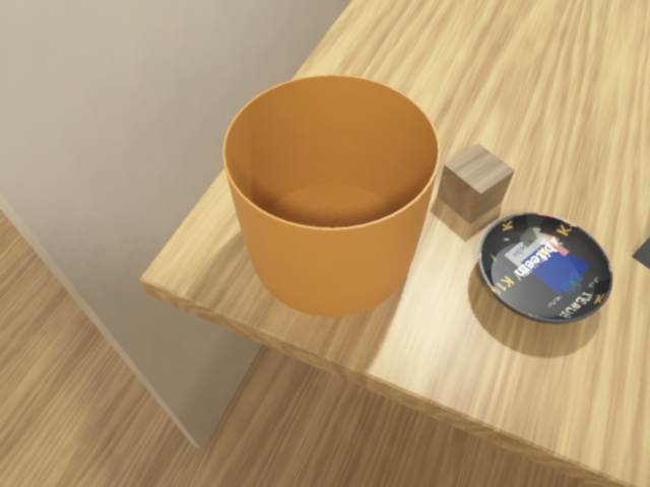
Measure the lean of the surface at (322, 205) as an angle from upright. 90°
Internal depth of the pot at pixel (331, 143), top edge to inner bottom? 5 in
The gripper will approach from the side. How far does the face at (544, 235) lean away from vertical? 43°
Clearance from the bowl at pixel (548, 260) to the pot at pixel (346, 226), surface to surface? 2 in
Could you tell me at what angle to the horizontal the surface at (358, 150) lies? 88°
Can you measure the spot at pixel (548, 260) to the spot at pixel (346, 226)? 7 in
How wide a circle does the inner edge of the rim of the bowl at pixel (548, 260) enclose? 4 in
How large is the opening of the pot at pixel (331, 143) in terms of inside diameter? 6 in
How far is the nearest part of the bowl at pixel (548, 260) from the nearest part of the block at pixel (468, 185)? 1 in
